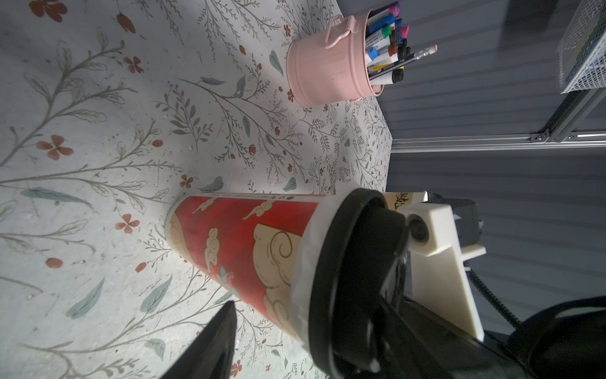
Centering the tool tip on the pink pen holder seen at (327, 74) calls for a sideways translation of 3 cm to the right.
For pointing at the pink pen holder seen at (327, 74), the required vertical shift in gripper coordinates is up.
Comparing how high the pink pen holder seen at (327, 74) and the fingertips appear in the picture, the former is higher.
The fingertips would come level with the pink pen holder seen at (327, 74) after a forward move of 25 cm.
